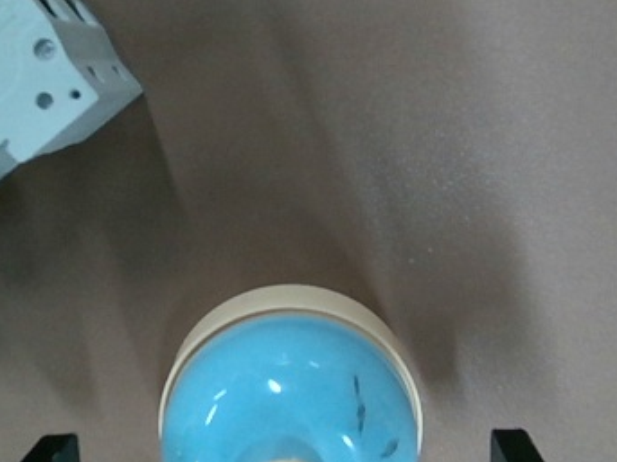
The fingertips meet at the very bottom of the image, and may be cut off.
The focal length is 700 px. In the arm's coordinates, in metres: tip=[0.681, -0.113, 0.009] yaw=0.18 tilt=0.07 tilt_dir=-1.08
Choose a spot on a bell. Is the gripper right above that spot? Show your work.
Bell: at (294, 450)
Spot straight below the gripper: (285, 442)
Error right in the image ≈ 0.003 m
Error up in the image ≈ 0.012 m
Image right, in the arm's axes = (cos(yaw), sin(yaw)) = (cos(0.18), sin(0.18)) = (0.984, 0.179)
Image up, in the arm's axes = (-sin(yaw), cos(yaw)) = (-0.179, 0.984)
Move = error right × image right + error up × image up = 0.003 × (0.984, 0.179) + 0.012 × (-0.179, 0.984) = (0.001, 0.012) m
Goal = tip + move = (0.681, -0.113) + (0.001, 0.012) = (0.682, -0.101) m
Length of the move = √(0.001² + 0.012²) = 0.012 m
Lined up (within 0.02 m)? 0.012 < 0.02, so yes
